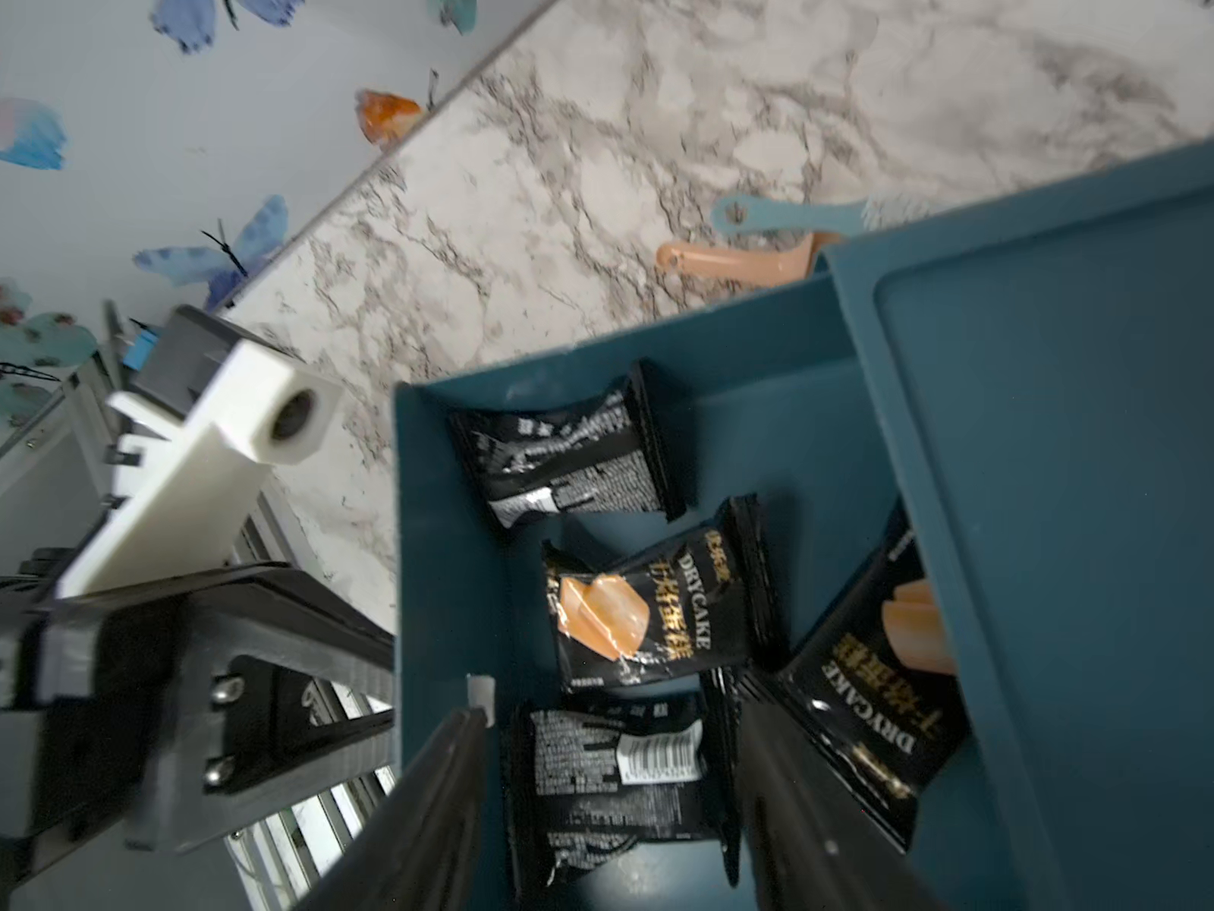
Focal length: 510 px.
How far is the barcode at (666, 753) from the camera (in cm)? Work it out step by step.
Real size ≈ 2.5 cm
Opposite edges: (617, 759), (697, 750)
Size in the image = √((697 − 617)² + (759 − 750)²) = 81 px
Depth = focal length × real size / size in the image = 510 × 2.5 / 81 = 15.7 cm
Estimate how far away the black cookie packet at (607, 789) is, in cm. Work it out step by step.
Real size ≈ 6.6 cm
Opposite edges: (506, 807), (711, 771)
Size in the image = √((711 − 506)² + (807 − 771)²) = 208 px
Depth = focal length × real size / size in the image = 510 × 6.6 / 208 = 16.2 cm
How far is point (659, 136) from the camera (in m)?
0.414
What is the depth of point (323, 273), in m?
0.460
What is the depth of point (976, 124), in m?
0.356
